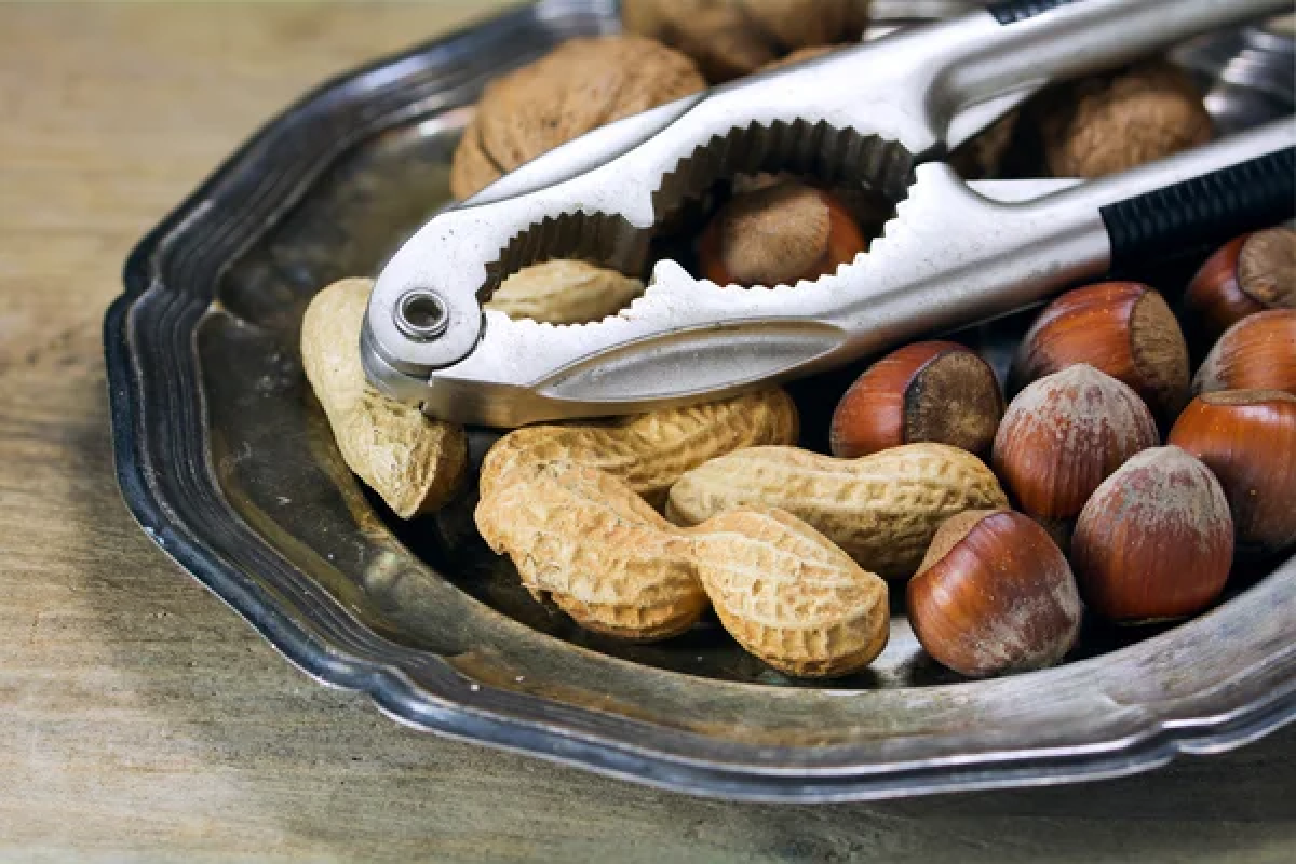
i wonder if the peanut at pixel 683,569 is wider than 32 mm no
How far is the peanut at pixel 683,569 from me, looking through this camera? 283 mm
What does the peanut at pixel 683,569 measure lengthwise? 46 mm
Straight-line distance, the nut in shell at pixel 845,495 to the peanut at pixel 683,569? 22 mm
